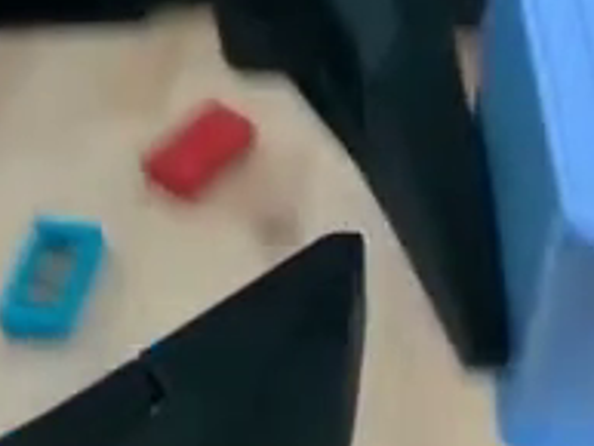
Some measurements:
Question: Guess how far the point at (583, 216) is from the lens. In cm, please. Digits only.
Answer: 8.0

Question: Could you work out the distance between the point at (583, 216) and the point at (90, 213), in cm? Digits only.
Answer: 53.8

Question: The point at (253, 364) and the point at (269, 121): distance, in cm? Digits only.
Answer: 56.9

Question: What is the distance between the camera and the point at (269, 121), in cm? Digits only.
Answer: 64.0

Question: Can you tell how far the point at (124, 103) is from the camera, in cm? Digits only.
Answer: 65.5

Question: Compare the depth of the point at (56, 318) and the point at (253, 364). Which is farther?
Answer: point at (56, 318)

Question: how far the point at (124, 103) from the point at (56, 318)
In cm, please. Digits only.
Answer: 16.6

